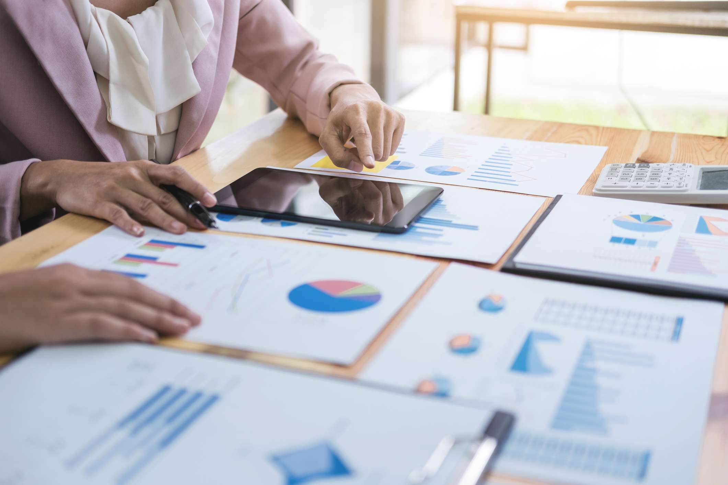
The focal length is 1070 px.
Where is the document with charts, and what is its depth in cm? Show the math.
Location: (265, 288)
Edge pixels: (46, 262), (396, 311)
Size in the image = √((396 − 46)² + (311 − 262)²) = 353 px
Real size ≈ 26.0 cm
Depth = focal length × real size ÷ size in the image = 1070 × 26.0 ÷ 353 = 78.8 cm
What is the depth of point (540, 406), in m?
0.65
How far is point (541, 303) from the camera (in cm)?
76.0
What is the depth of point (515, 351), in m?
0.70
